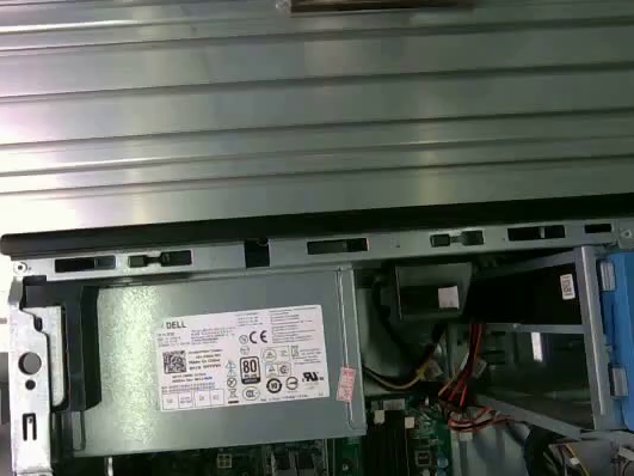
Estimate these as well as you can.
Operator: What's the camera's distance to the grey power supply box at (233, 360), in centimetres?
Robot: It's about 21.6 cm away.
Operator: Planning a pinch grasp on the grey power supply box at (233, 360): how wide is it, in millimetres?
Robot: roughly 77 mm
